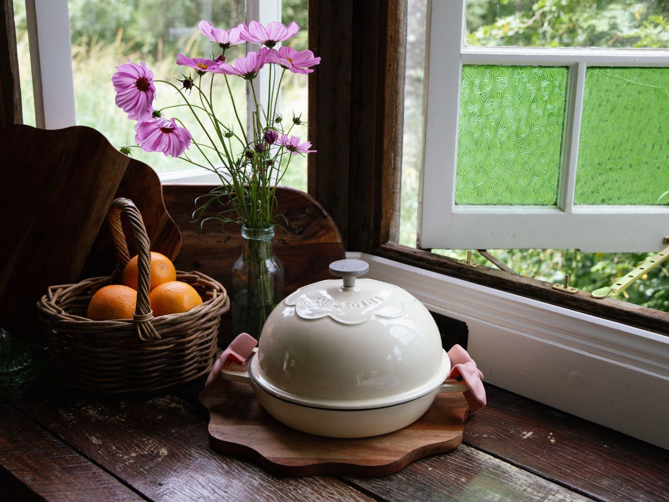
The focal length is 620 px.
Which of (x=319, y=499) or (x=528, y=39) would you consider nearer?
(x=319, y=499)

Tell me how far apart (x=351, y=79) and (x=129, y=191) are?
49 centimetres

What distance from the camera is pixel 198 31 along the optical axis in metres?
2.21

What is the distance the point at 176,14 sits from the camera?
2.16 metres

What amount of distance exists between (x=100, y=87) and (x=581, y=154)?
172 centimetres

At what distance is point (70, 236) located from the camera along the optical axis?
1.15 meters

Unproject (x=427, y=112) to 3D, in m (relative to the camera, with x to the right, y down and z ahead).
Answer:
(0.17, -0.26, 1.14)

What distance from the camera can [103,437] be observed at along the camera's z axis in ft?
3.07

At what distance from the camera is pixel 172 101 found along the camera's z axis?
252cm

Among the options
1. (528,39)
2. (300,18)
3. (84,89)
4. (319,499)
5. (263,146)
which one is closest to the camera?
(319,499)

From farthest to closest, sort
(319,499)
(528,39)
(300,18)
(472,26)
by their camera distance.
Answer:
(300,18) → (528,39) → (472,26) → (319,499)

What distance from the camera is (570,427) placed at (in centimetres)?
101

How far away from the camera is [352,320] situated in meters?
0.86

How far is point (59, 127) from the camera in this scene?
4.12 ft

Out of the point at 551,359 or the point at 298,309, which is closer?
the point at 298,309

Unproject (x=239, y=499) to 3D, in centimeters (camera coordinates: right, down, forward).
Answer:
(-12, 32, 81)

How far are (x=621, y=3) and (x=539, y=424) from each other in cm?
93

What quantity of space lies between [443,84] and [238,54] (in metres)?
1.38

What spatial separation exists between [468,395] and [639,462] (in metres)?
0.27

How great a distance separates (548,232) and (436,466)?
0.50 metres

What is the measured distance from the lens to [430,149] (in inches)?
45.5

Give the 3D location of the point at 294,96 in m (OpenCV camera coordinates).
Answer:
(-0.20, -0.79, 3.14)

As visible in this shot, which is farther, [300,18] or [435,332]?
[300,18]
